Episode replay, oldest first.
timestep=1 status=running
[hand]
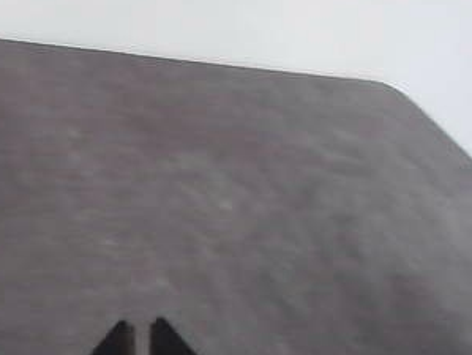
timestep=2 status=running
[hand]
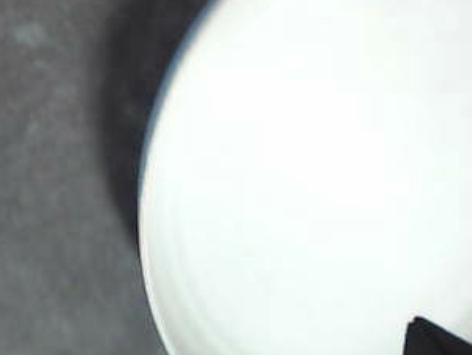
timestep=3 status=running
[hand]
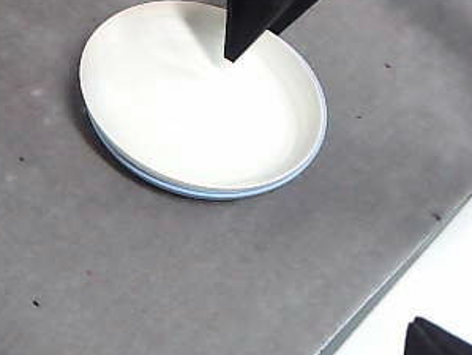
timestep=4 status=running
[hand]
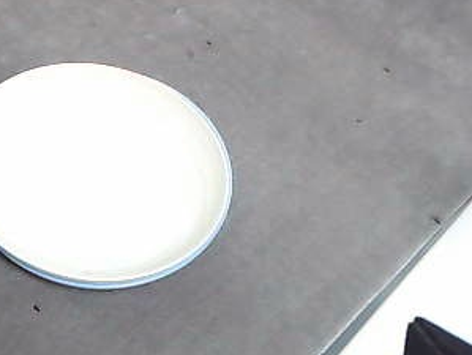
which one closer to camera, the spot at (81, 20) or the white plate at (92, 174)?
The white plate at (92, 174)
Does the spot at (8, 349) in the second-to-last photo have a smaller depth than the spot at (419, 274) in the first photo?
Yes
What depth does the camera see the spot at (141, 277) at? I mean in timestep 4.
About 50.2cm
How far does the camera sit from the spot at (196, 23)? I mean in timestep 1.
About 93.3cm
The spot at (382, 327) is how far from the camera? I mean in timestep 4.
About 53.3cm
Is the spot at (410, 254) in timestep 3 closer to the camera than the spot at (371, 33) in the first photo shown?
Yes
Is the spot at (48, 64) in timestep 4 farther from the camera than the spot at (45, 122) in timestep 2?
Yes
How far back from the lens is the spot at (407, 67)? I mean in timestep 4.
About 69.4cm
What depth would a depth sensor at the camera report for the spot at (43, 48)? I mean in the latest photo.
About 61.5cm
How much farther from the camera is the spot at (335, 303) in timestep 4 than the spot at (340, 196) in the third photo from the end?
26.1cm
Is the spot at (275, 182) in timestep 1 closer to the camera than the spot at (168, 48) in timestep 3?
No
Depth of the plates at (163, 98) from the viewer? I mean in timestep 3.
About 59.3cm
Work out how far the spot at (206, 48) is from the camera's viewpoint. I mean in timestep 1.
About 97.6cm
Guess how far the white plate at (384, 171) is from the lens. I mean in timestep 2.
About 27.8cm
